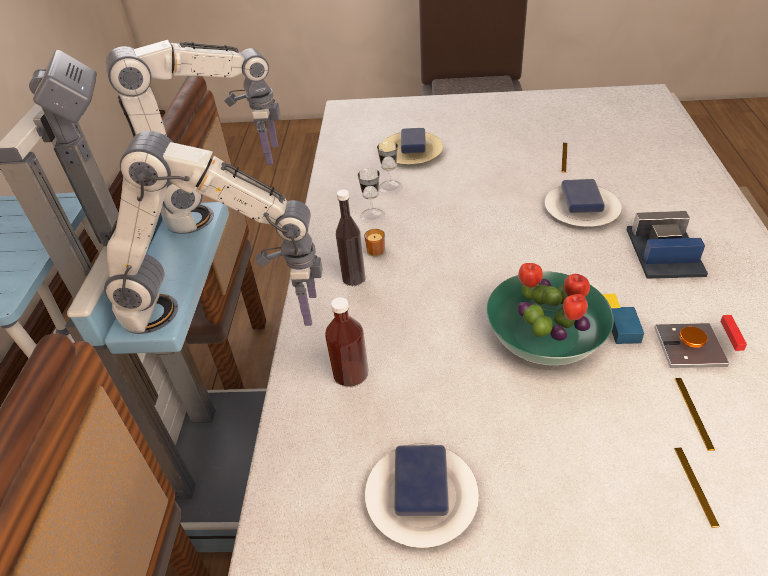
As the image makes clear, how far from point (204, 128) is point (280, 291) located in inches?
45.78

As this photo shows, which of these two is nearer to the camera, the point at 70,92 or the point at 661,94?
the point at 70,92

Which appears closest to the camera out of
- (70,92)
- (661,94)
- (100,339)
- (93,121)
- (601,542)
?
(70,92)

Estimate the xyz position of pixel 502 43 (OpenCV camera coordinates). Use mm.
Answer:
(635, -1310, 3397)

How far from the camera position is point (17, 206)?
1764 millimetres

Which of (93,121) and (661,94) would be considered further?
(93,121)

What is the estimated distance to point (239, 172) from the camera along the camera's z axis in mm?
1234

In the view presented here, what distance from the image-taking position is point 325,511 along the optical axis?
145.1 cm

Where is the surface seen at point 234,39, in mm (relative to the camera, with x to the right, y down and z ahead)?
(-966, -1606, 4099)

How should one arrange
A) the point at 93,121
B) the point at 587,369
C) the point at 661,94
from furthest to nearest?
the point at 93,121 → the point at 661,94 → the point at 587,369

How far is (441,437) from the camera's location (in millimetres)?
1577

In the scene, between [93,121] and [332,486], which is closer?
[332,486]

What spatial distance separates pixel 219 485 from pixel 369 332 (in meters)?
0.772

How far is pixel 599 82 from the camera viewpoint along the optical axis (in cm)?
422.3

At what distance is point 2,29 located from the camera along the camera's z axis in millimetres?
2819

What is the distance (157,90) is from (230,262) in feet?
8.513

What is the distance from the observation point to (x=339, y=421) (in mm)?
1632

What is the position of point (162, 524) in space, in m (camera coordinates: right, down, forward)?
(-0.578, 0.617, 1.655)

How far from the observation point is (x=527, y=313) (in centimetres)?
168.2

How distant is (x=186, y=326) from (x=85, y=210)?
0.366 meters

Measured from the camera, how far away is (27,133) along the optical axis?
1317mm

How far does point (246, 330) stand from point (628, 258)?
1727 millimetres

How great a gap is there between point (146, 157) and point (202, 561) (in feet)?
4.631
